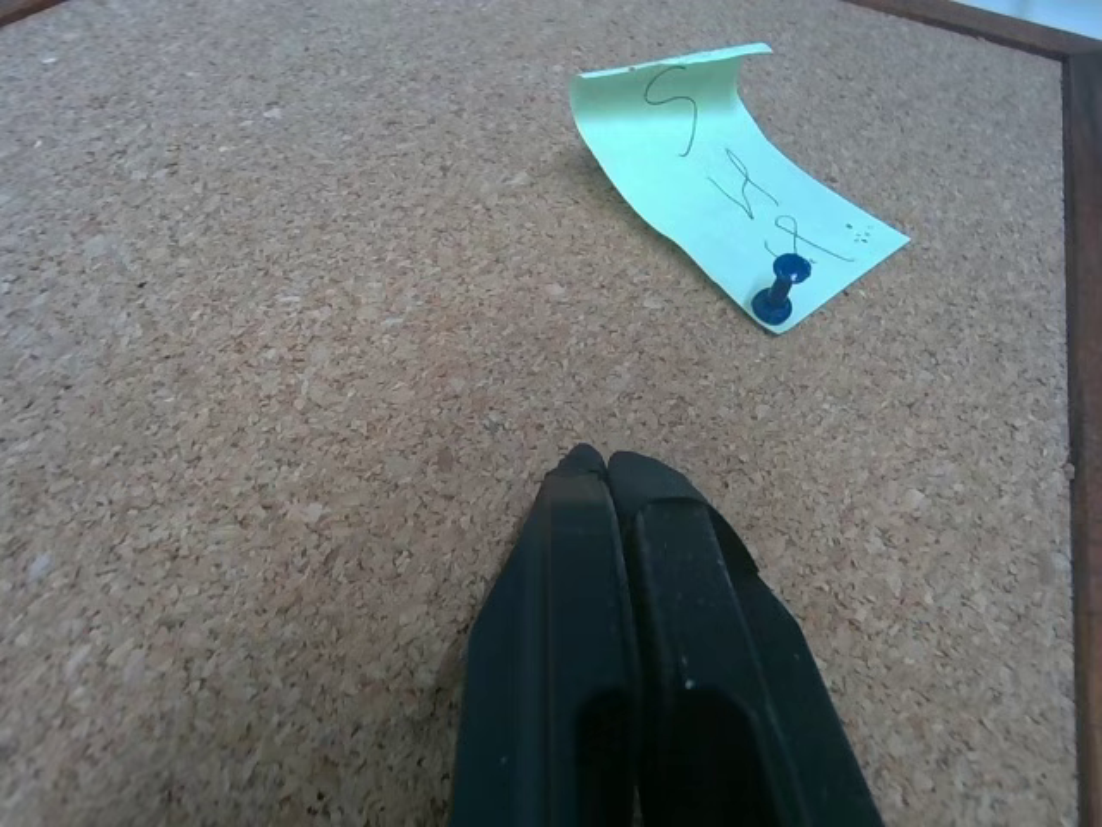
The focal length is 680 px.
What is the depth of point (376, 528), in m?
0.10
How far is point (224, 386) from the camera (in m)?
0.11
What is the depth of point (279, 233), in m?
0.13
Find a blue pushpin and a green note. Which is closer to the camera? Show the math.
Blue pushpin: at (770, 305), depth ~ 13.2 cm
Green note: at (667, 128), depth ~ 16.1 cm
Depths: 13.2 < 16.1
Closer: blue pushpin
